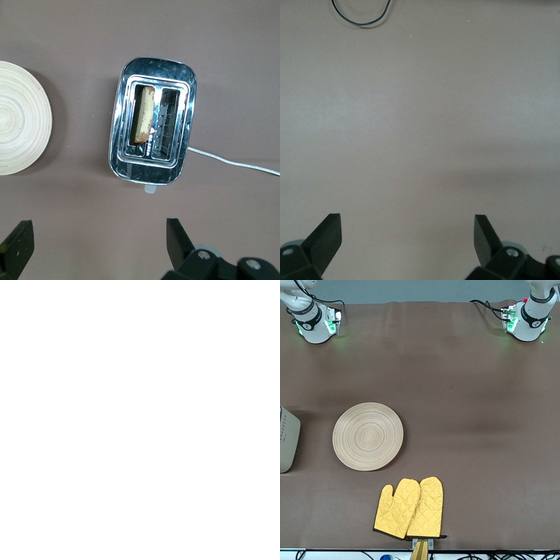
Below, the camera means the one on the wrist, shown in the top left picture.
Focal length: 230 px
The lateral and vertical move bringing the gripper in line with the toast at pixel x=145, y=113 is 7 centimetres to the right and 8 centimetres up.
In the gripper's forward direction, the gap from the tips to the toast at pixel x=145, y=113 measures 25 centimetres.
